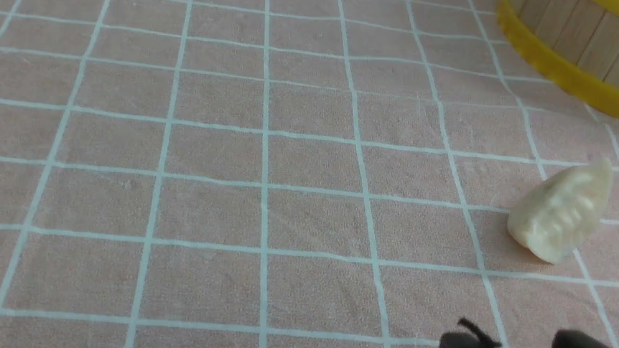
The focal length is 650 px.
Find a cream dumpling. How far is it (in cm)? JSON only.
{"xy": [561, 210], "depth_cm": 30.4}
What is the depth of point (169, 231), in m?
0.273
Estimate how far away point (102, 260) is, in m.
0.258
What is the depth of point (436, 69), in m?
0.393
